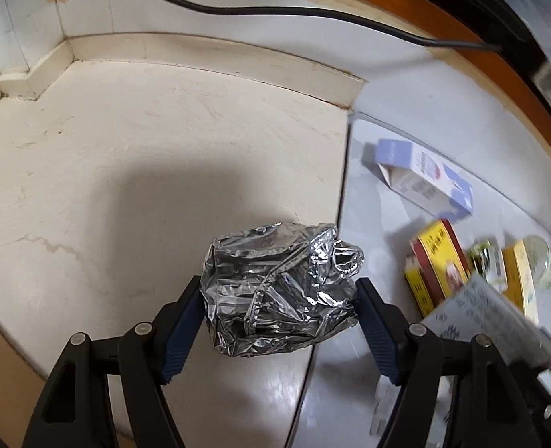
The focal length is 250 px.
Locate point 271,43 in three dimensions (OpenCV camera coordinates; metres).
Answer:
(-0.005, -0.161, 0.181)

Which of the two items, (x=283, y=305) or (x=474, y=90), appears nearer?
(x=283, y=305)

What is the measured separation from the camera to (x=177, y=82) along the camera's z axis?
0.671 feet

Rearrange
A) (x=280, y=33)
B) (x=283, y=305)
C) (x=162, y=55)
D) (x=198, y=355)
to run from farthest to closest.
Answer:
(x=162, y=55), (x=280, y=33), (x=198, y=355), (x=283, y=305)

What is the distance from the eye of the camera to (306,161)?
7.63 inches

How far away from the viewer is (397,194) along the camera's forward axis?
20.0 centimetres

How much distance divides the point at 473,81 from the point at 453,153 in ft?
0.334

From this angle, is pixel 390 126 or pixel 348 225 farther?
pixel 390 126

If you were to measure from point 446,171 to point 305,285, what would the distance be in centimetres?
17.8

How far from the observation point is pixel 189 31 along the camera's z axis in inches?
7.02

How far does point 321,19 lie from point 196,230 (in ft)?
0.626

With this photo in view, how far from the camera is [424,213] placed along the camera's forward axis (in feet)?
0.654

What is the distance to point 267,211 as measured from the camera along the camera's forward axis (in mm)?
173

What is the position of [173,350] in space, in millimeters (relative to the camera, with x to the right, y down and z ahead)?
(-35, 43, 71)

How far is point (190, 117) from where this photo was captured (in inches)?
7.51

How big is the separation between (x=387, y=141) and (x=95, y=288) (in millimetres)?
252

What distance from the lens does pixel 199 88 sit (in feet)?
0.672

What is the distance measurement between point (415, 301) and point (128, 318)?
0.688 ft

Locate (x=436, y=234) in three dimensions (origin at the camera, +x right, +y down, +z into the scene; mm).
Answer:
(122, 9, 160)

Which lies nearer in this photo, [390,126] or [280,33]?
[280,33]

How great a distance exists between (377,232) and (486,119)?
177mm

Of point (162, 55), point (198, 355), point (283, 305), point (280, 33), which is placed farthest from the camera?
point (162, 55)

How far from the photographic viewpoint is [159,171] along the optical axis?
0.558ft
